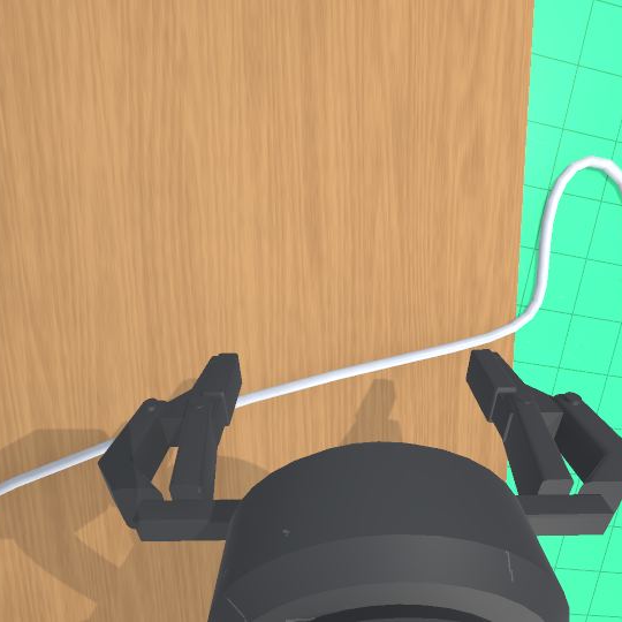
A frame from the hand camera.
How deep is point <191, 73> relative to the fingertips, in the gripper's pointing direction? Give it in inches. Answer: Around 3.7 in to go.
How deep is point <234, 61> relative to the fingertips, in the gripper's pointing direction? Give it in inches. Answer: Around 3.8 in to go.
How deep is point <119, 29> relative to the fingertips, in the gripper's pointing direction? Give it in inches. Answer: Around 3.8 in to go.
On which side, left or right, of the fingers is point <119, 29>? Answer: Hmm, left.
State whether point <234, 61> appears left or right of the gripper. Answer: Left, judging by the image.
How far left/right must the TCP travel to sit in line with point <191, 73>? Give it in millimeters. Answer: It comes to 75 mm to the left.
